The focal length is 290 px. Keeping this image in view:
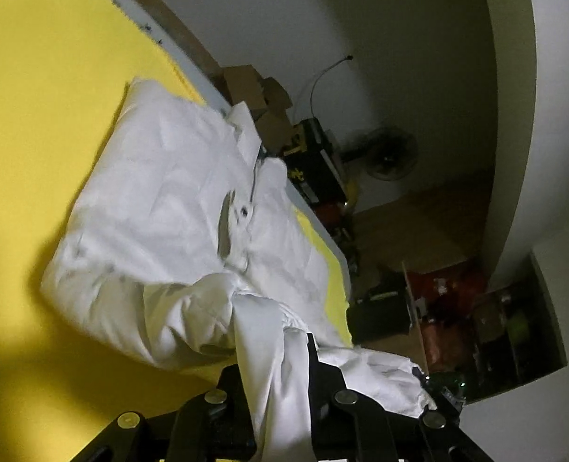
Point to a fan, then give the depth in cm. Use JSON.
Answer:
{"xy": [390, 154], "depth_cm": 183.4}

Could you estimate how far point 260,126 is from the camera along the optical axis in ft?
4.673

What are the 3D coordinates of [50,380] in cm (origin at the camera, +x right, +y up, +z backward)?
(-18.0, -10.6, -14.1)

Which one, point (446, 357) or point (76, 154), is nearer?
point (76, 154)

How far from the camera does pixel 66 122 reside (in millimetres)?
236

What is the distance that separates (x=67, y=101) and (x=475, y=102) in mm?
2470

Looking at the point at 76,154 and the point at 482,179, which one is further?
the point at 482,179

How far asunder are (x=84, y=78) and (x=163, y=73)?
0.661ft

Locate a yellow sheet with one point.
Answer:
(6, 149)

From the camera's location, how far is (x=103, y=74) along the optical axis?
0.304m

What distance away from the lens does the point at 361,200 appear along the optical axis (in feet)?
8.455

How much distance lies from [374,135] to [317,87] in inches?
19.97

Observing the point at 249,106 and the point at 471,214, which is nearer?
the point at 249,106

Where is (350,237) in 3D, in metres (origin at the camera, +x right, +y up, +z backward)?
(0.562, -0.052, -2.405)

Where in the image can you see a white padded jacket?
(174, 214)

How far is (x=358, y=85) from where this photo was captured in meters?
1.770

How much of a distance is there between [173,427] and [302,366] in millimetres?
45

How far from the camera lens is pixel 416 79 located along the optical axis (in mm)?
1686

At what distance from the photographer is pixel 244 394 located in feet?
0.264

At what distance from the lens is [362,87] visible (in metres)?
1.786
